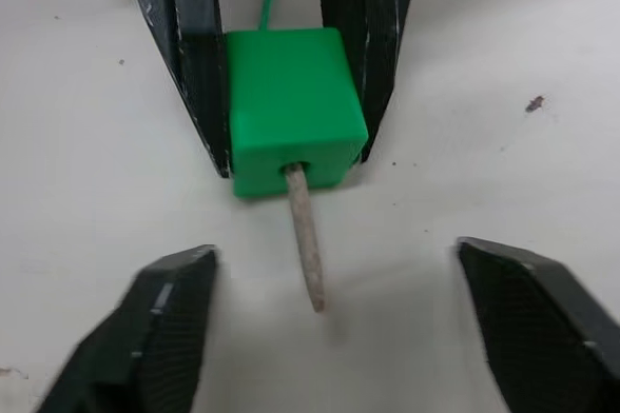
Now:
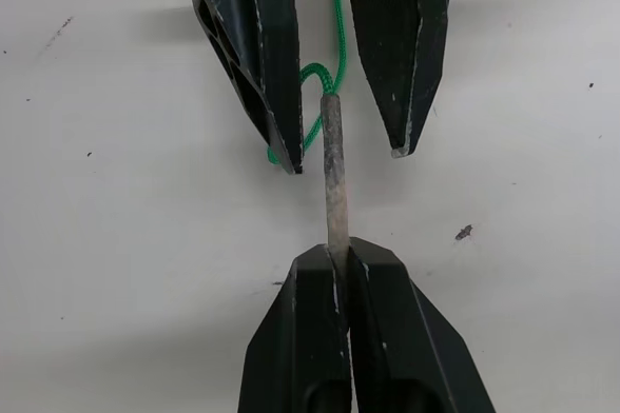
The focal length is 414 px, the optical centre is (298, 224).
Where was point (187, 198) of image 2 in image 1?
hidden
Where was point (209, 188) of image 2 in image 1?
hidden
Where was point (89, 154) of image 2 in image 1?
[121, 66]
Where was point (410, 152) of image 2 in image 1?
moved
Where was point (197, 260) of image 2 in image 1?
hidden
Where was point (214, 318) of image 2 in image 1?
[266, 215]
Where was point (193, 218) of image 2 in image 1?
hidden
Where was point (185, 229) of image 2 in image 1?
hidden
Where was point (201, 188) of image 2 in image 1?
hidden
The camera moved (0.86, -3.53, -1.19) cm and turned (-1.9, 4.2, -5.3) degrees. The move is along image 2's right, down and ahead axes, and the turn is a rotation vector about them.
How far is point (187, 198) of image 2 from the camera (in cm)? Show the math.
Same point in image 1: hidden, so can't triangulate
Depth ≈ 13.0 cm
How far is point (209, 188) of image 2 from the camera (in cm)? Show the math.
Same point in image 1: hidden, so can't triangulate
Depth ≈ 13.1 cm
